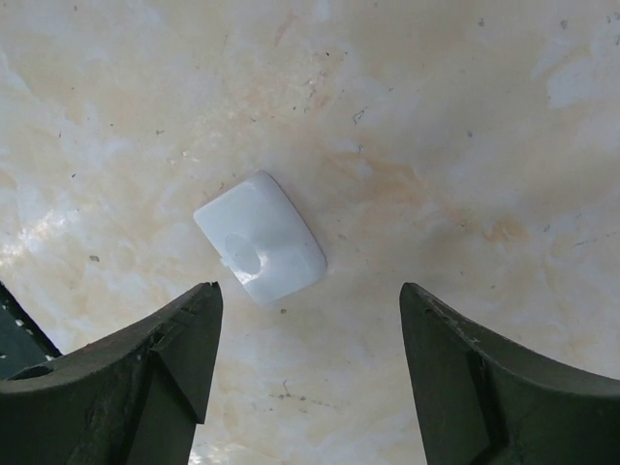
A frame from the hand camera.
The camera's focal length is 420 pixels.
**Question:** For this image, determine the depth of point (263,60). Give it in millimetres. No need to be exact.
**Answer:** 147mm

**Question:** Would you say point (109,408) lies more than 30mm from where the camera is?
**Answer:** Yes

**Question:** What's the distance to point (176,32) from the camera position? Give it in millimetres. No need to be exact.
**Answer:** 147mm

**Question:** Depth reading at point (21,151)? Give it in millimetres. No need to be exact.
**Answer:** 170mm

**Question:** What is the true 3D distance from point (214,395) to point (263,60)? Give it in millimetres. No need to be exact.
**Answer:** 154mm

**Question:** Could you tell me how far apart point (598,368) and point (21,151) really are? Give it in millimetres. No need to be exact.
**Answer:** 257mm

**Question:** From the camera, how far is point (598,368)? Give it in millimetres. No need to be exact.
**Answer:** 176mm

